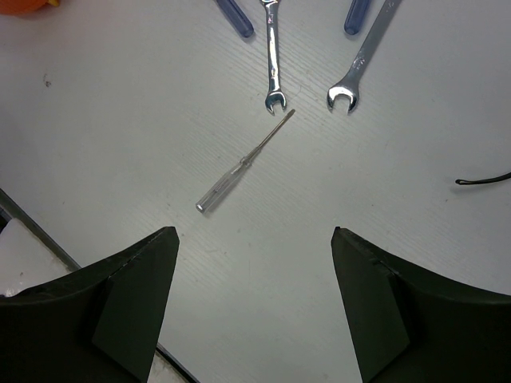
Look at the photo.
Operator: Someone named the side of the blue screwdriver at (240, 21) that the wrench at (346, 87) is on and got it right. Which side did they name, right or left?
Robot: right
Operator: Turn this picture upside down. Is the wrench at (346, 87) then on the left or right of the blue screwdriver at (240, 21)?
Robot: left
